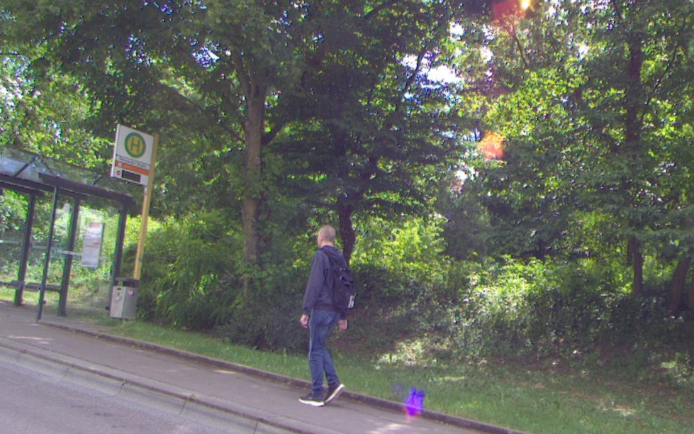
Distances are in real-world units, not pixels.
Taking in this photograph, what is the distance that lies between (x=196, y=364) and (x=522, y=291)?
8.60 meters

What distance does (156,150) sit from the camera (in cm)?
1360

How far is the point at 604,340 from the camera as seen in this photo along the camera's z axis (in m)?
12.7

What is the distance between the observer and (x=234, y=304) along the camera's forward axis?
1510 cm

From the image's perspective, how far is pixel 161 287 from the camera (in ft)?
52.0

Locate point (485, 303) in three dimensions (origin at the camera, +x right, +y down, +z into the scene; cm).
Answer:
(302, 181, 1491)

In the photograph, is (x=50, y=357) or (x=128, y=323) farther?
(x=128, y=323)

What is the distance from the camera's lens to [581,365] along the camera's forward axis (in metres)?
11.6

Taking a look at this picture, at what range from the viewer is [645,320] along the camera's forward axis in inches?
515

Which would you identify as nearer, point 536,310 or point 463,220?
point 536,310

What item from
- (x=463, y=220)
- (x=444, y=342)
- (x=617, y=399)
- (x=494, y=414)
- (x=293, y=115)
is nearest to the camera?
(x=494, y=414)

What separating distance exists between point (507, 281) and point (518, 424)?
950 centimetres

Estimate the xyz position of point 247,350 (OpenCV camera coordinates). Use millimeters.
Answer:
(-1588, 2093, 11434)

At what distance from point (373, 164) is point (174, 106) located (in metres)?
4.85

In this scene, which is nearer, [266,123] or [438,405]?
[438,405]

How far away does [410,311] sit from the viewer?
49.7ft

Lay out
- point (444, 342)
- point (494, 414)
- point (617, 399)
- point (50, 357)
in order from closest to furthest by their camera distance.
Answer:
1. point (494, 414)
2. point (50, 357)
3. point (617, 399)
4. point (444, 342)

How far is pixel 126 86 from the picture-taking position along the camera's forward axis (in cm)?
1761

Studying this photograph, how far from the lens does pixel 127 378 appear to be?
791cm

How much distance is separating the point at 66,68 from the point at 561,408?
35.0 feet

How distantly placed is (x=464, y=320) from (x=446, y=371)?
98.7 inches

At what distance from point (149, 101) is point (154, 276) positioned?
12.9ft

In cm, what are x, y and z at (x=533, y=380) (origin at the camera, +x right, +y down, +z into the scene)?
(311, 261, 1121)
